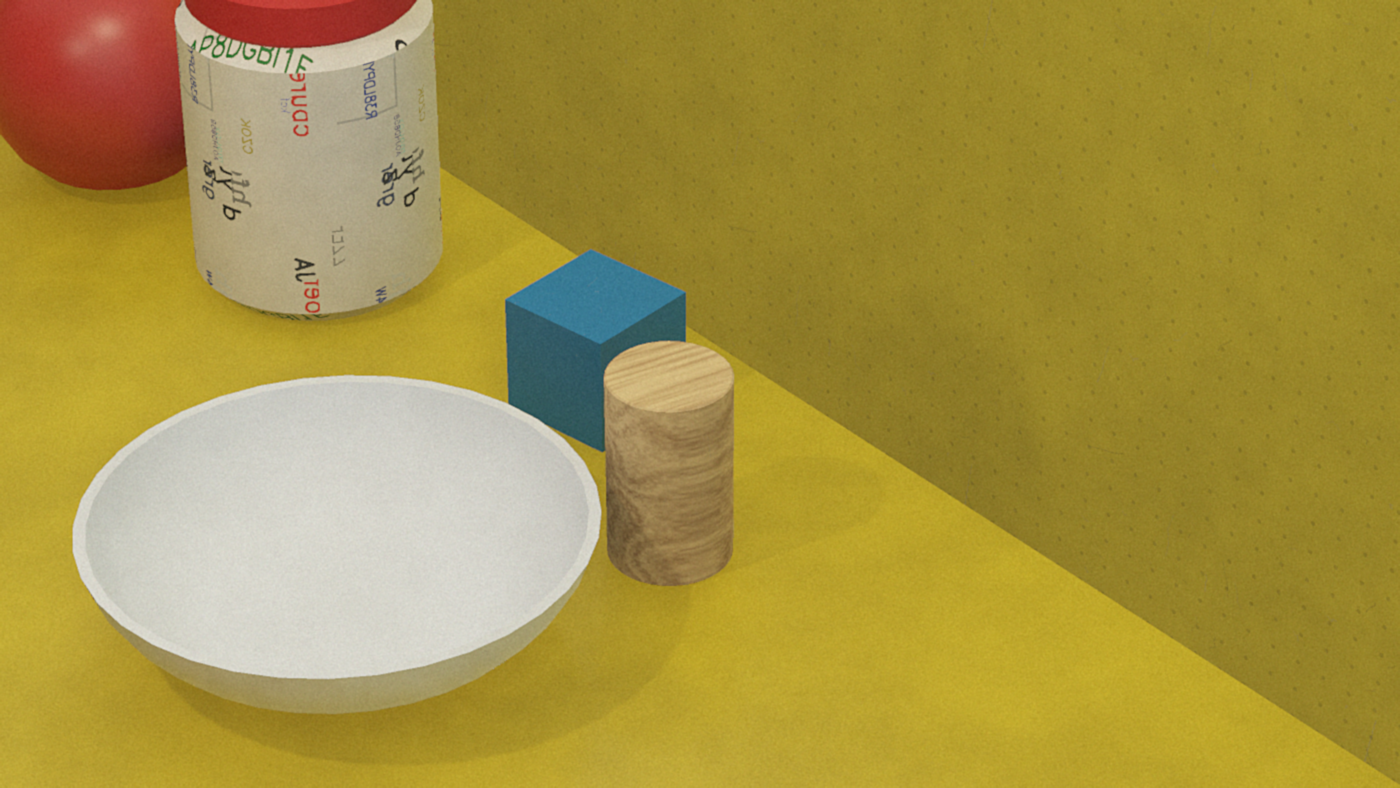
[INFO] the bowl at (337, 541) depth: 96.8 centimeters
[INFO] pixel (576, 238) camera range: 162.4 centimeters
[INFO] measured distance the bowl at (337, 541) to the cylinder at (669, 462): 9.3 centimeters
[INFO] depth to the block at (582, 338): 99.4 centimeters
[INFO] straight-line distance pixel (576, 238) to the block at (582, 338): 63.3 centimeters
[INFO] the cylinder at (669, 462) z distance from camera: 93.7 centimeters
[INFO] pixel (396, 178) observed depth: 104.5 centimeters
[INFO] pixel (396, 178) / pixel (586, 280) distance: 6.7 centimeters
